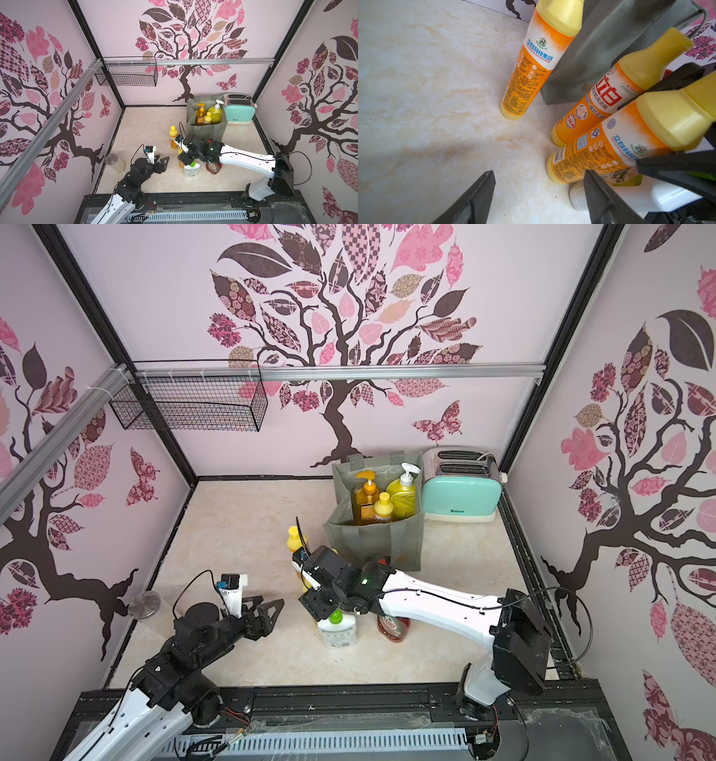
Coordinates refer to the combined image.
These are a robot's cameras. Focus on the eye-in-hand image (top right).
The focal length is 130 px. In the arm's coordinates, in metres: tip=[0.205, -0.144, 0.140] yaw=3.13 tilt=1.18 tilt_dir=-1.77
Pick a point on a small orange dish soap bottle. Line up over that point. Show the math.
Small orange dish soap bottle: at (610, 147)
Spot straight below the gripper: (502, 195)
Gap right in the image: about 0.077 m
Gap up in the image: about 0.031 m
Image right, in the arm's axes = (cos(yaw), sin(yaw)) = (cos(3.13), sin(3.13)) = (-1.000, 0.012)
Image up, in the arm's axes = (-sin(yaw), cos(yaw)) = (-0.012, -1.000)
Move = gap right * image right + gap up * image up = 0.077 * (-1.000, 0.012) + 0.031 * (-0.012, -1.000) = (-0.077, -0.030) m
New position = tip + move = (0.205, -0.144) + (-0.077, -0.030) = (0.128, -0.174) m
Length of the move = sqrt((-0.077)^2 + (-0.030)^2) = 0.083 m
Lined up to begin with (within 0.02 m)? 0.083 >= 0.02, so no
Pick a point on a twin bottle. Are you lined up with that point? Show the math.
Twin bottle: at (606, 104)
Spot straight below the gripper: (502, 195)
Gap right in the image: about 0.098 m
Gap up in the image: about 0.092 m
Image right, in the arm's axes = (cos(yaw), sin(yaw)) = (cos(3.13), sin(3.13)) = (-1.000, 0.012)
Image up, in the arm's axes = (-sin(yaw), cos(yaw)) = (-0.012, -1.000)
Move = gap right * image right + gap up * image up = 0.098 * (-1.000, 0.012) + 0.092 * (-0.012, -1.000) = (-0.099, -0.091) m
New position = tip + move = (0.205, -0.144) + (-0.099, -0.091) = (0.106, -0.235) m
Length of the move = sqrt((-0.099)^2 + (-0.091)^2) = 0.134 m
Lined up (within 0.02 m)? 0.134 >= 0.02, so no
